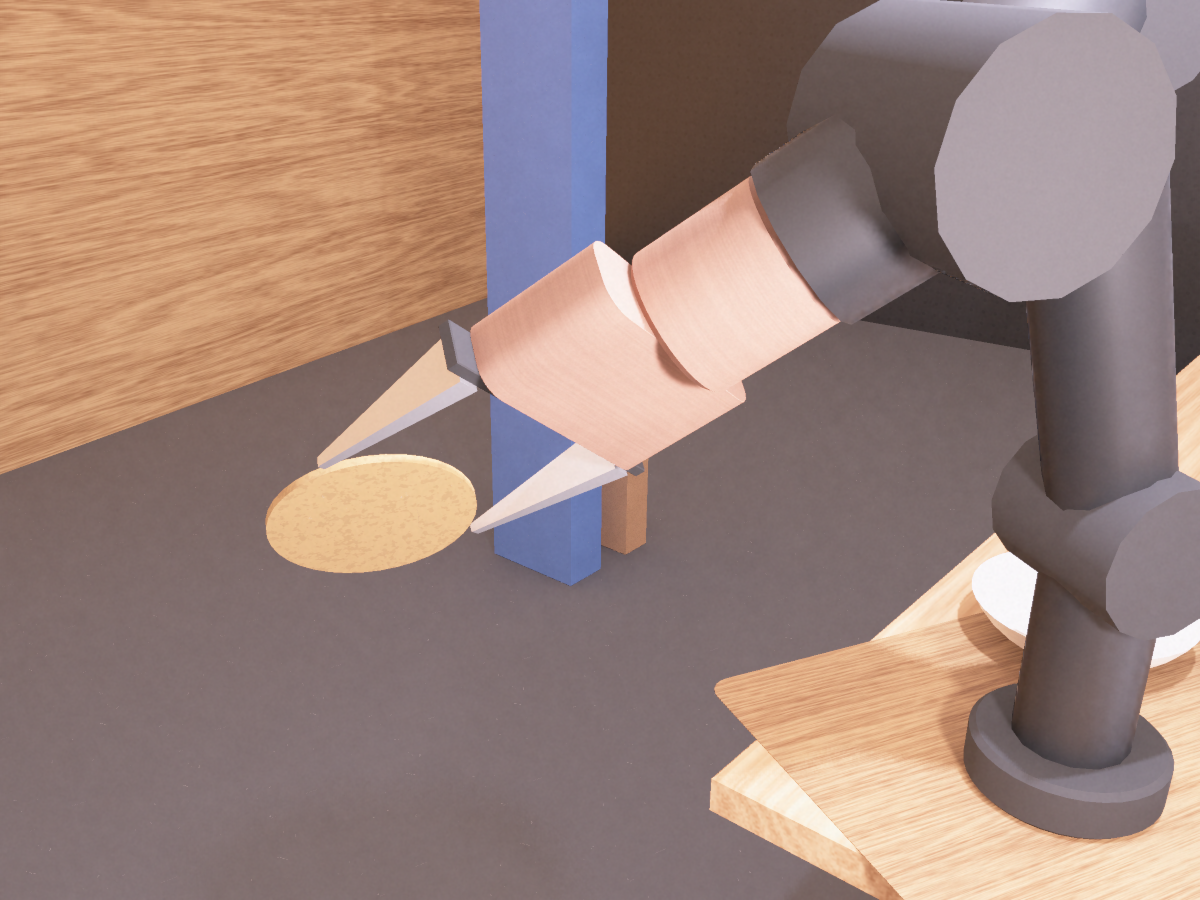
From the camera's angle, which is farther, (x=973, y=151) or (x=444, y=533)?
(x=444, y=533)

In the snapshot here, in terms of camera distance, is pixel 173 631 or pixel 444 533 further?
pixel 173 631

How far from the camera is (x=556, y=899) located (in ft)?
5.367

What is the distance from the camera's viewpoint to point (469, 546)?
2595mm

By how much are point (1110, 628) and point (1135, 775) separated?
10.4 cm

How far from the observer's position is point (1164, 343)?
610 mm

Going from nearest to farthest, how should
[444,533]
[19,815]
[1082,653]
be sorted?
[444,533]
[1082,653]
[19,815]

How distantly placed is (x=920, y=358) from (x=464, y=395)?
3.546 m

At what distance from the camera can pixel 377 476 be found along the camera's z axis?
51.8cm

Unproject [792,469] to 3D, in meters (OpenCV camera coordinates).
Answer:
(0.490, 0.050, 2.999)

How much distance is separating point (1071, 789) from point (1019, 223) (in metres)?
0.443

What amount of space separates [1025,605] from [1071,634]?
27.1cm

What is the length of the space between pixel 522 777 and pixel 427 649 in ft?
1.376

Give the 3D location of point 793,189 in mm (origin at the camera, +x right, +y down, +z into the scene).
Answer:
(70, -94, 424)

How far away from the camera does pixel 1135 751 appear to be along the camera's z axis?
29.04 inches

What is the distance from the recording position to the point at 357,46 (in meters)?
3.603

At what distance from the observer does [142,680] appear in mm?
2110

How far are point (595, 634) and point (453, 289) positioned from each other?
88.88 inches

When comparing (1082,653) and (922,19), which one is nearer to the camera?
(922,19)

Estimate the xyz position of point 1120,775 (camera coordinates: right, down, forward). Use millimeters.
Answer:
(316, 198, 716)

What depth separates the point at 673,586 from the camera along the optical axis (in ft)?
8.013

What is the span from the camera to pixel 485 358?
460 mm

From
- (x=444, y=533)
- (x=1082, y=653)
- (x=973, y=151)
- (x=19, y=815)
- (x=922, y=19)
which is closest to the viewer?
(x=973, y=151)
